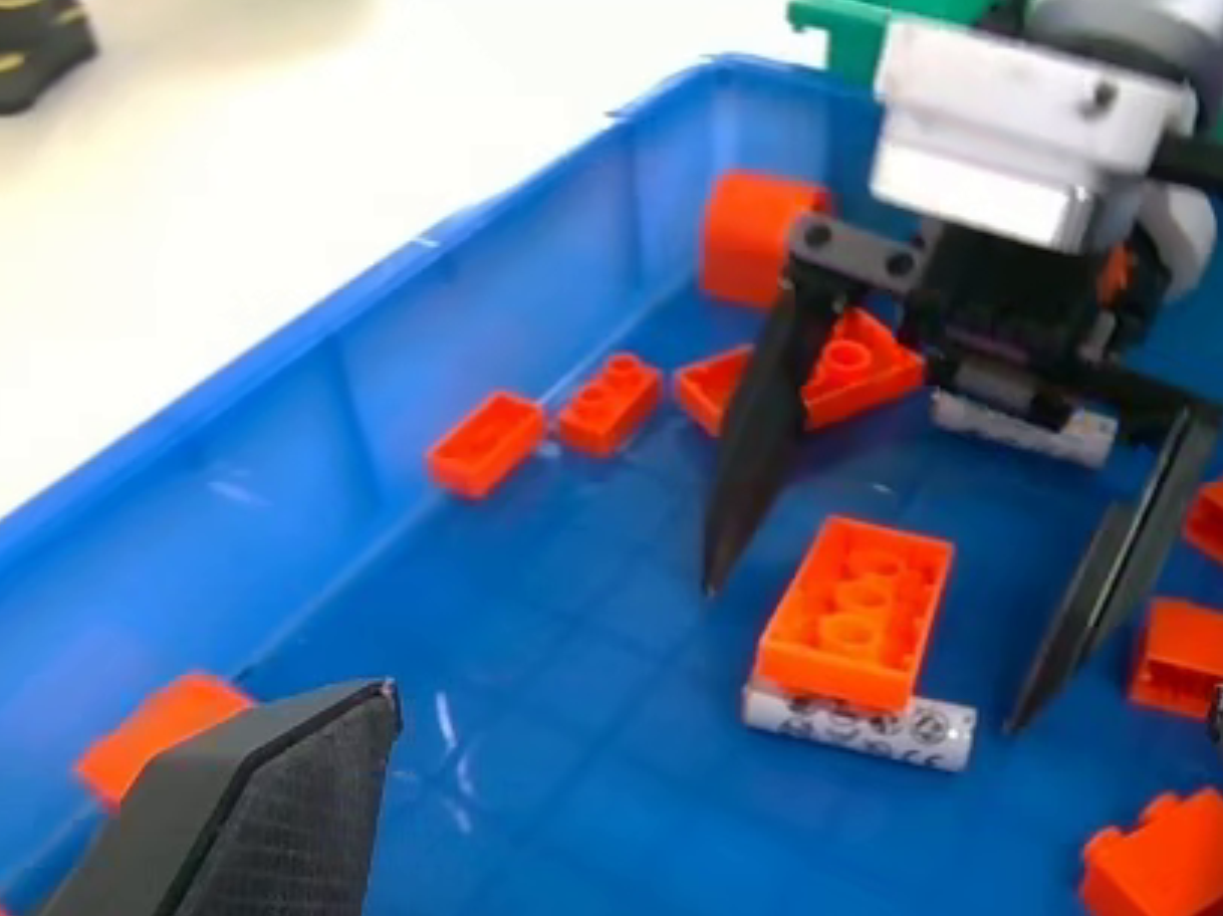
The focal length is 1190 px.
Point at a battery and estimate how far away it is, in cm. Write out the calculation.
Pixel: (929, 733)
Opposite edges: (742, 696), (972, 742)
Size in pixels = sqrt((972 - 742)^2 + (742 - 696)^2) = 235 px
Actual size: about 4.6 cm
Distance from the camera = focal length * actual size / size in pixels = 1190 * 4.6 / 235 = 23.3 cm
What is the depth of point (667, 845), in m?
0.228
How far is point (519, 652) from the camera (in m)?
0.260
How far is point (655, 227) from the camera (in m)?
0.339
